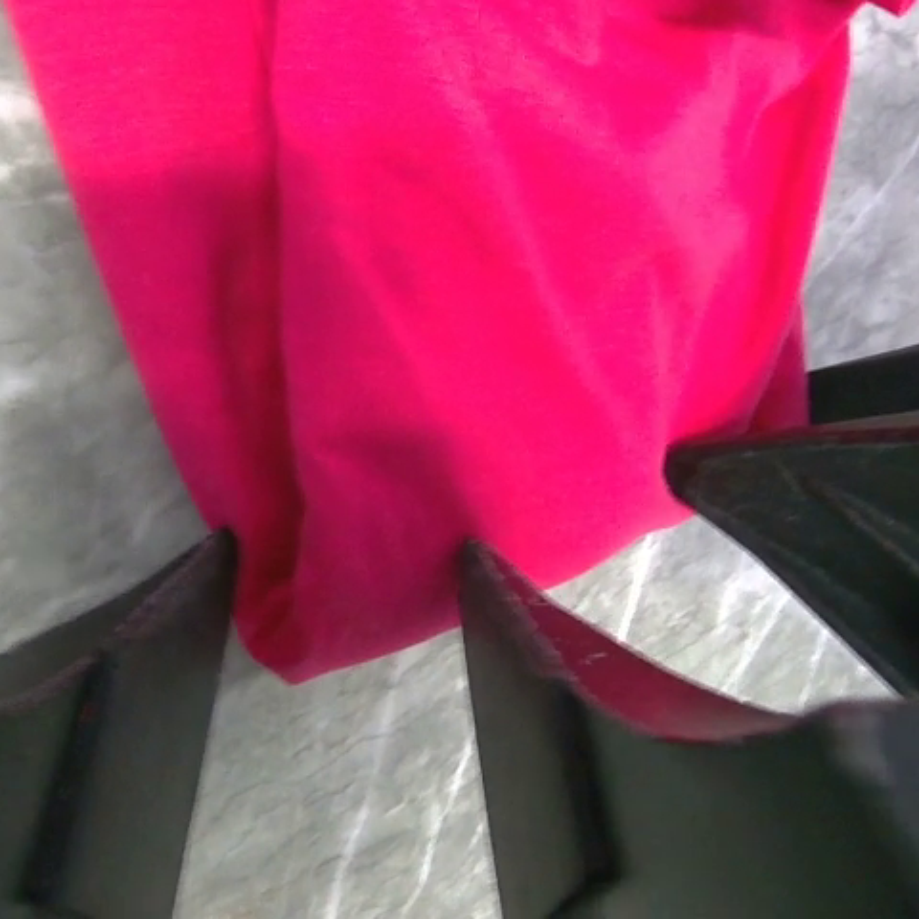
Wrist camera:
Find the depth of the magenta cloth at x=441, y=257.
A: 86mm B: 134mm C: 208mm
=> B
What lateral correction lines the TCP up with the magenta cloth at x=441, y=257? Roughly is fine.
=> Right 18mm.
